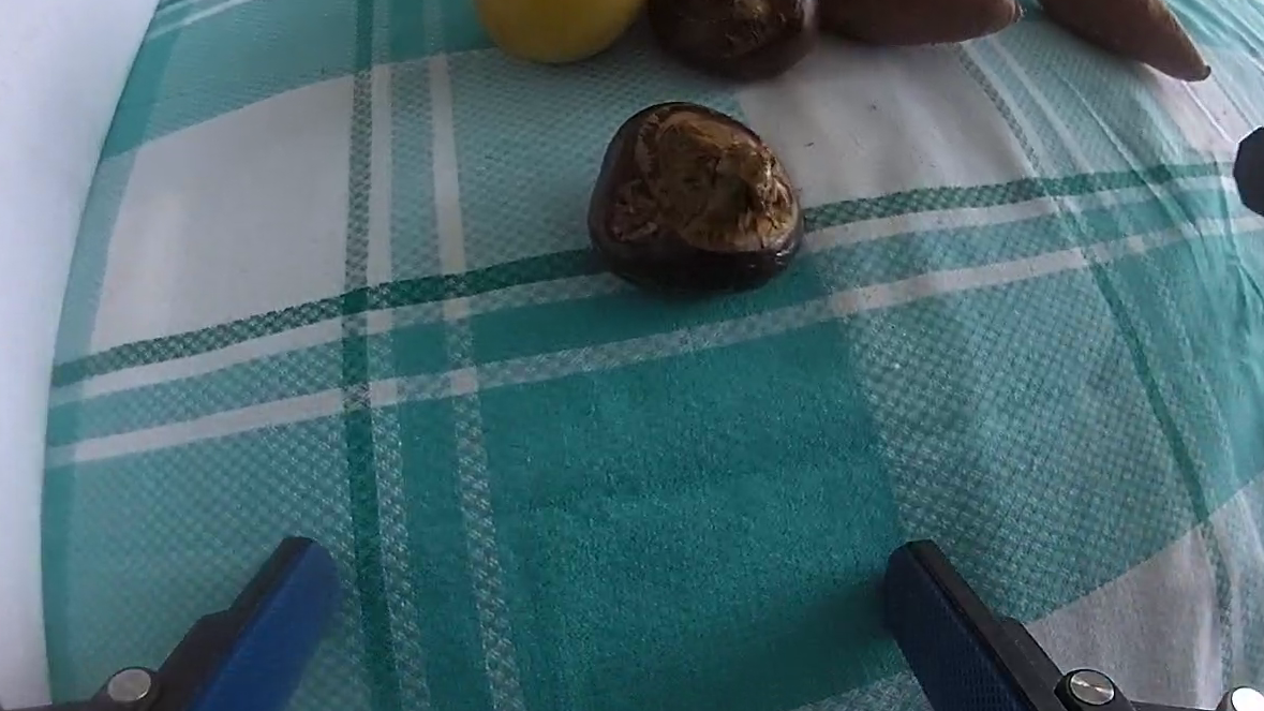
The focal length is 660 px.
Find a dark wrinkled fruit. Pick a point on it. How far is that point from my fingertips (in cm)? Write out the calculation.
Where the fingertips would meet: at (602, 527), depth ≈ 13.1 cm
Dark wrinkled fruit: at (693, 208), depth ≈ 11.8 cm
Forward = object depth - fingertip depth = 11.8 - 13.1 = -1.3 cm
Right of the fingertips ≈ 1.7 cm
Down from the fingertips ≈ -6.1 cm
Straight-line distance = sqrt(forward^2 + right^2 + down^2) = sqrt((-1.3)^2 + 1.7^2 + (-6.1)^2) = 6.5 cm
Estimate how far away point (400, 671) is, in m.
0.102
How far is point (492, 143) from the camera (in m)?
0.155
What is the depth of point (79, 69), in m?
0.145
